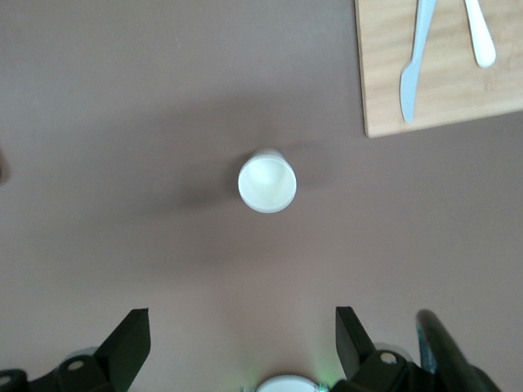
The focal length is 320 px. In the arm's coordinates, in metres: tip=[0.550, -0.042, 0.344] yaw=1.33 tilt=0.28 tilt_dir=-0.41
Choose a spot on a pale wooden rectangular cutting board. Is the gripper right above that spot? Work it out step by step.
Pale wooden rectangular cutting board: pixel (458, 91)
Where the gripper would land: (263, 158)
Offset right in the image ≈ 0.270 m
Offset up in the image ≈ 0.085 m
Image right, in the arm's axes = (cos(yaw), sin(yaw)) = (cos(1.33), sin(1.33)) = (0.238, 0.971)
Image up, in the arm's axes = (-sin(yaw), cos(yaw)) = (-0.971, 0.238)
Move = offset right × image right + offset up × image up = 0.270 × (0.238, 0.971) + 0.085 × (-0.971, 0.238) = (-0.018, 0.282) m
New position = tip + move = (0.550, -0.042) + (-0.018, 0.282) = (0.532, 0.240) m
Length of the move = √((-0.018)² + 0.282²) = 0.283 m
Lined up (within 0.02 m)? 0.283 ≥ 0.02, so no
